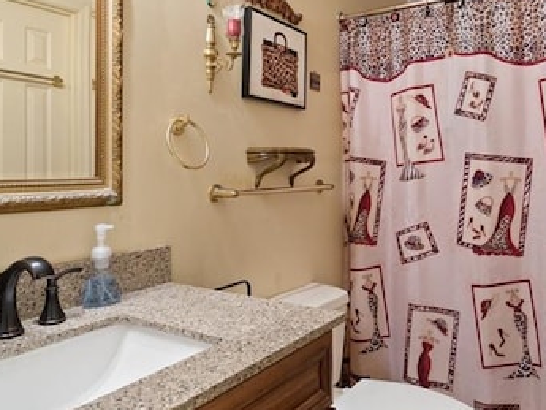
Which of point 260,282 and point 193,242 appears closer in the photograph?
point 193,242

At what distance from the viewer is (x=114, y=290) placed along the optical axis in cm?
110

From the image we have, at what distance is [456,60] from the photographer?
1.81 meters

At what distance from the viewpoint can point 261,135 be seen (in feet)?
5.40

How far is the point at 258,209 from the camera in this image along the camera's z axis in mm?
1659

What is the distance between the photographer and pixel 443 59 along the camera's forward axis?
1832mm

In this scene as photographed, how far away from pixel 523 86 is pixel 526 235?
555 millimetres

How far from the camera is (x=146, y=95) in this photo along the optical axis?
4.07 feet

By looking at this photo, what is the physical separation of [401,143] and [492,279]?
0.64 m

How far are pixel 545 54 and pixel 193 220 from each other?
1.38 meters

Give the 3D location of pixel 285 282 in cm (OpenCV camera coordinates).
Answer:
(5, 29, 180)

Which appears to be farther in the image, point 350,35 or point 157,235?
point 350,35

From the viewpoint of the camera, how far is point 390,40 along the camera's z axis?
1.97m

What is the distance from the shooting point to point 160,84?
127 cm

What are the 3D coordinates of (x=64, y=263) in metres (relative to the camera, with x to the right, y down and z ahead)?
(-0.46, 0.13, 1.08)

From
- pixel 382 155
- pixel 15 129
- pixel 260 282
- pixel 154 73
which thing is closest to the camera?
pixel 15 129

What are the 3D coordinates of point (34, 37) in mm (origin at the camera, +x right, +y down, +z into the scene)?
(-519, -368, 1018)

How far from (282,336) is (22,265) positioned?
494 mm

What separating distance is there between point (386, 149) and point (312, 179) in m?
0.36

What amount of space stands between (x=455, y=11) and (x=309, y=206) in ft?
3.24

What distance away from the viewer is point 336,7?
2.04 meters

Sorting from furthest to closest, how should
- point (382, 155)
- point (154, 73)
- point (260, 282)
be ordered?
1. point (382, 155)
2. point (260, 282)
3. point (154, 73)

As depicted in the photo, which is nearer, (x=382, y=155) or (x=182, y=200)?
(x=182, y=200)
